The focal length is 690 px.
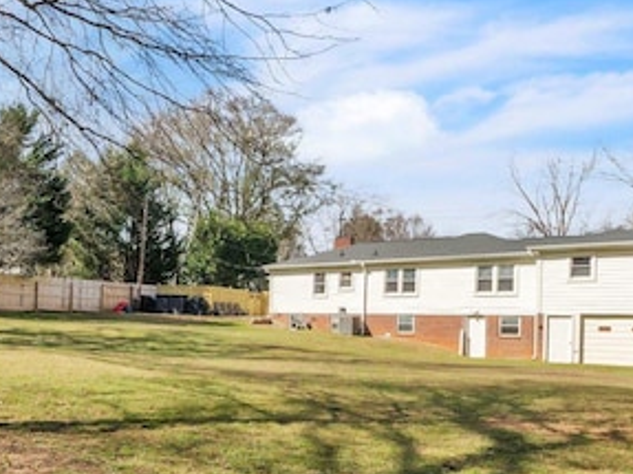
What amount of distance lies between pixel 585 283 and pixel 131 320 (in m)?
18.1

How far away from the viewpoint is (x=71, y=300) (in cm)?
3481

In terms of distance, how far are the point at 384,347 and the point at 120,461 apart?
22.8 meters

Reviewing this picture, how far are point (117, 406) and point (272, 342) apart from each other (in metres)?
17.5

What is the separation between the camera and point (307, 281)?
34.4 metres

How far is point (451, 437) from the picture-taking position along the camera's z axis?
799cm

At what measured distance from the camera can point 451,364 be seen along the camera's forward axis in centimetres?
2091

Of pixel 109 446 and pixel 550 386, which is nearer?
pixel 109 446

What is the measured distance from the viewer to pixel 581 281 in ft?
89.6

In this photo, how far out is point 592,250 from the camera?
2728 cm

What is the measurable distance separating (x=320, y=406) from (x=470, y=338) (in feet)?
68.3

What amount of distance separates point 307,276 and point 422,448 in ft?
89.4

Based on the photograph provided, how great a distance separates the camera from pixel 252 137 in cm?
701

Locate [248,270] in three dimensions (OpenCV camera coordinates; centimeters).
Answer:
(-462, 222, 4557)

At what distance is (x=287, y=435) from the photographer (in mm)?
7294

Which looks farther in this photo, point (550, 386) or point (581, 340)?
point (581, 340)

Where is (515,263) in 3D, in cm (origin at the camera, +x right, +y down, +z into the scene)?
(747, 117, 2900)

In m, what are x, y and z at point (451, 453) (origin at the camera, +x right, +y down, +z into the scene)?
(1.33, 2.22, 7.22)

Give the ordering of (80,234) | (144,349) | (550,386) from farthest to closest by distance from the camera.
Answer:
1. (80,234)
2. (144,349)
3. (550,386)

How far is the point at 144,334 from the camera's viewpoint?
2367cm

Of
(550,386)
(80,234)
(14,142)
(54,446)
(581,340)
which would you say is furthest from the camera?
(80,234)

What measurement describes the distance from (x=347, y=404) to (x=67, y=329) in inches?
631

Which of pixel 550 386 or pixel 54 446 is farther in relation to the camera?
pixel 550 386
